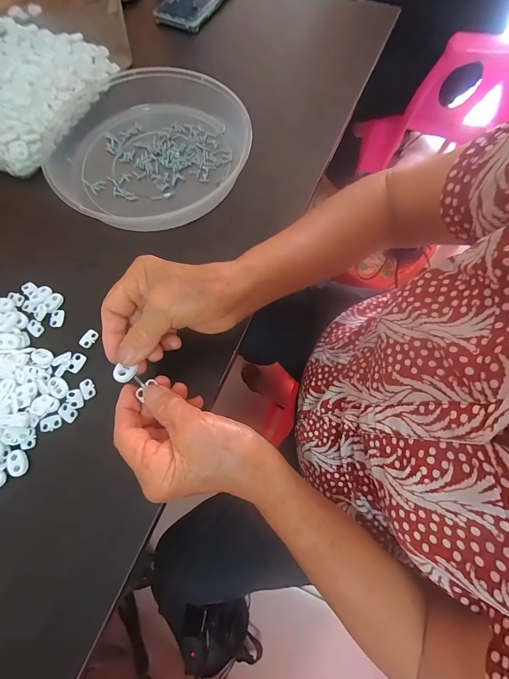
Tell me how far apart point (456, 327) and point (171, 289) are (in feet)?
0.651

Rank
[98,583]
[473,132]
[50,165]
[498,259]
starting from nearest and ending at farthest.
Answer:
[498,259] < [50,165] < [98,583] < [473,132]

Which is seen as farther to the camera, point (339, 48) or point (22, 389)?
point (339, 48)

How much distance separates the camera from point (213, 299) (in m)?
0.228

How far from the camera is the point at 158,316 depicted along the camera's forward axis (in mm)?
223

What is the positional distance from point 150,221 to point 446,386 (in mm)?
309

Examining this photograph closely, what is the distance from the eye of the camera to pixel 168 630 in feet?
2.762

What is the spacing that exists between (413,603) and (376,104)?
1048 mm

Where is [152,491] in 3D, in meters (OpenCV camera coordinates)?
(-0.063, 0.094, 0.195)

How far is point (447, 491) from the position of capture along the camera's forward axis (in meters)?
0.195

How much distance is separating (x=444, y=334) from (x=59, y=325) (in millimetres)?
348

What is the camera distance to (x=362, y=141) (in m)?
1.000

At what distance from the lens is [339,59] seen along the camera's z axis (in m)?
0.644

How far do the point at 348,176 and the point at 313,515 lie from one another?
119.4 centimetres

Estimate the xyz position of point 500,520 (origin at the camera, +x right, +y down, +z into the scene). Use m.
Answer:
(0.133, 0.098, 0.170)

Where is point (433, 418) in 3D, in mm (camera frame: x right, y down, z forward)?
(118, 52, 207)

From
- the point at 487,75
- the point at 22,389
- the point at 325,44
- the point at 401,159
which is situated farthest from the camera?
the point at 401,159

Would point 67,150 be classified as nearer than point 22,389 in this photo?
No

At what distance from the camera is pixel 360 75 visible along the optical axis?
667mm

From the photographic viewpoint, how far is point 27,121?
0.382 metres

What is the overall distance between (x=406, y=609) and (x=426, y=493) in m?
0.104

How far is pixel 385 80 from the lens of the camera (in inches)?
31.49

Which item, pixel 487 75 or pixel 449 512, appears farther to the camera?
pixel 487 75
